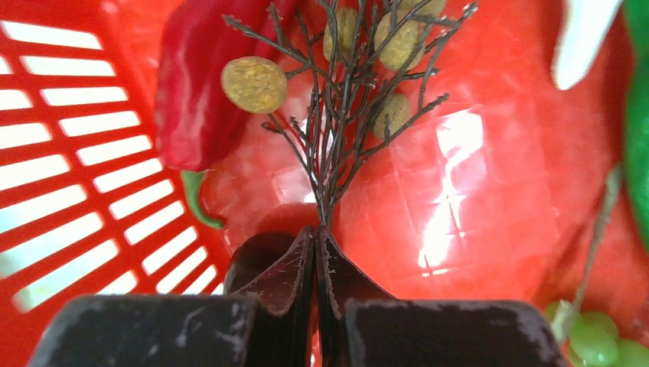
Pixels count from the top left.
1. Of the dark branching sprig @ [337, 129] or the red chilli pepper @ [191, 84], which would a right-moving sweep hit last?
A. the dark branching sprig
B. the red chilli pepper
A
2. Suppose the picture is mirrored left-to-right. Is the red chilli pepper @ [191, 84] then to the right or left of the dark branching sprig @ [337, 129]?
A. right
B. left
A
